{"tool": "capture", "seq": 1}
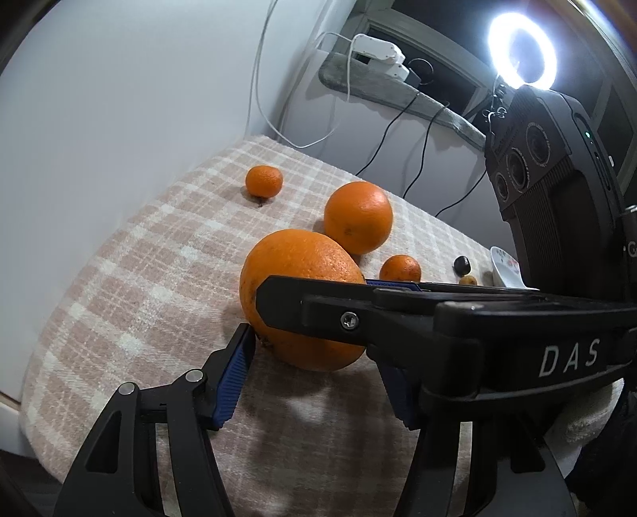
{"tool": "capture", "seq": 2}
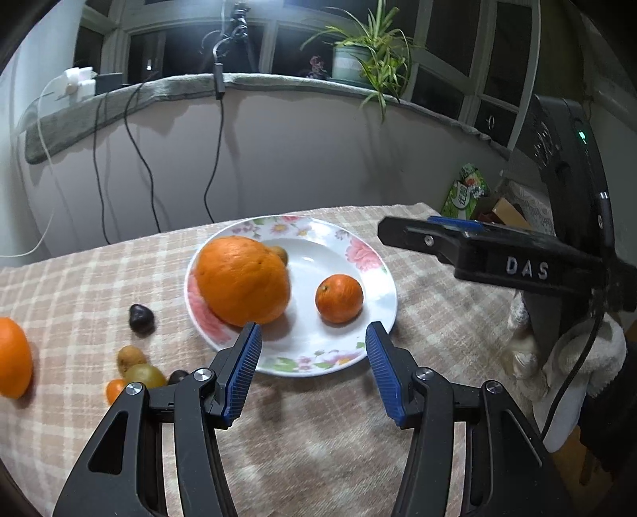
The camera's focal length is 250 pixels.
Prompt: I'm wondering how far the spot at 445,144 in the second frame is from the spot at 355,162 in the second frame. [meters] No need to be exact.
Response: Around 0.32 metres.

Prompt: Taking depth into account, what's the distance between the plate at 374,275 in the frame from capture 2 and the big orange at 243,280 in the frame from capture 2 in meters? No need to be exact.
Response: Around 0.13 metres.

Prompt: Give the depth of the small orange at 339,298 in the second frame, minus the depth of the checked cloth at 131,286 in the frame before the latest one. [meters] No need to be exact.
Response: 0.07 metres.

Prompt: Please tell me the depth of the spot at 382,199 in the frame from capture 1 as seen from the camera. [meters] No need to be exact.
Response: Around 0.21 metres.

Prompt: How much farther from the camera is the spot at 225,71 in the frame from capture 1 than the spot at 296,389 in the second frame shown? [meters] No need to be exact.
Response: 0.03 metres.

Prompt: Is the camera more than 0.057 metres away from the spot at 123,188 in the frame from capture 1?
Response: Yes.

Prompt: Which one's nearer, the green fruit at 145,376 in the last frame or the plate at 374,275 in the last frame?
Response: The green fruit.

